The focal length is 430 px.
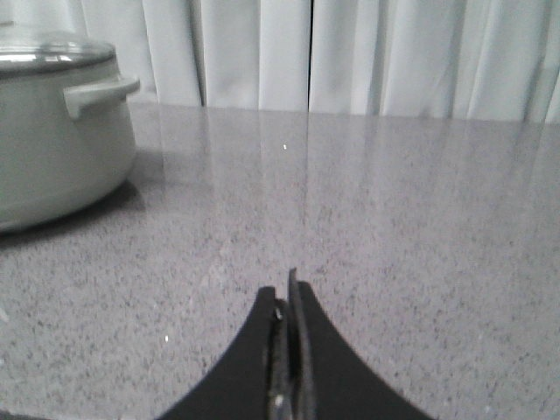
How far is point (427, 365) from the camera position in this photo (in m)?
0.246

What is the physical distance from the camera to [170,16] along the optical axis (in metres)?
0.731

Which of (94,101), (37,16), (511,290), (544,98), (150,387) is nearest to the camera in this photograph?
(150,387)

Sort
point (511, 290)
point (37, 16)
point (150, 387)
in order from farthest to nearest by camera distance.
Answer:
point (37, 16), point (511, 290), point (150, 387)

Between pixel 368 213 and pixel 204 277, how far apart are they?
6.92 inches

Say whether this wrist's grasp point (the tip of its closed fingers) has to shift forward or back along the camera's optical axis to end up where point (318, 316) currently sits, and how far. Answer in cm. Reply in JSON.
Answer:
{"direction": "back", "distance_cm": 2.3}

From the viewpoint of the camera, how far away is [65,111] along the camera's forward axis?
0.348m

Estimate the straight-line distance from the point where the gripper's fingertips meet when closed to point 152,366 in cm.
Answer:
16.0

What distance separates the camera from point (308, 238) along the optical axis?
37.1cm

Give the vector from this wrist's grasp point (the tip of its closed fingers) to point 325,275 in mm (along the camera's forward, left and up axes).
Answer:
(206, -33, -25)

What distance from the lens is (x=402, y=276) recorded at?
32.2 centimetres

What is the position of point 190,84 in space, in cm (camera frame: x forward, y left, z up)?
(78.7, 15.9, 21.0)

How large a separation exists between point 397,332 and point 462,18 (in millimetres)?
568

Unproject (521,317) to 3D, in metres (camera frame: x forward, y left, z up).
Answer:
(0.282, -0.158, -0.076)

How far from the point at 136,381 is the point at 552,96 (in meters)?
0.735

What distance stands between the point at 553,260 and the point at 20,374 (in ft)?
1.236

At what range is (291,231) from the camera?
382mm

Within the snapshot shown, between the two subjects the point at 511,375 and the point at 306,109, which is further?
the point at 306,109

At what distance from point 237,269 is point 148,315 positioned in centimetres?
7.5

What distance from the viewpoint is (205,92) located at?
0.802 metres

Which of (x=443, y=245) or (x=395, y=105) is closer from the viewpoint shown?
(x=443, y=245)

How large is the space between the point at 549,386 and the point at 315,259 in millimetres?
168

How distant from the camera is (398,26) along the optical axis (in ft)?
2.222

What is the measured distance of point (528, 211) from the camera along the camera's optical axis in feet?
1.370

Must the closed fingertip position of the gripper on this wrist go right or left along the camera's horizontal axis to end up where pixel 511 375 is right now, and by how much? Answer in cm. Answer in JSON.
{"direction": "right", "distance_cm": 12.6}

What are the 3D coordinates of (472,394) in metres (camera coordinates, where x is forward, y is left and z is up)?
(0.229, -0.103, -0.102)

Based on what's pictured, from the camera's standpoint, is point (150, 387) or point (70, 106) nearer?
point (150, 387)
